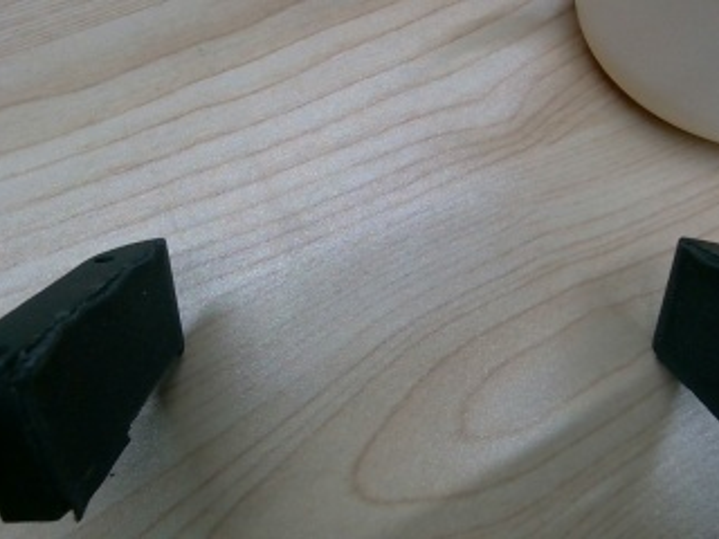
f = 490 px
viewer distance to pixel (7, 230): 10.8 centimeters
greater camera distance (pixel (488, 270), pixel (142, 398)): pixel (488, 270)
sensor-to-pixel (551, 391) distance: 9.1 centimeters
pixel (68, 126) range from camera: 11.8 centimeters
depth to pixel (43, 227): 10.8 centimeters
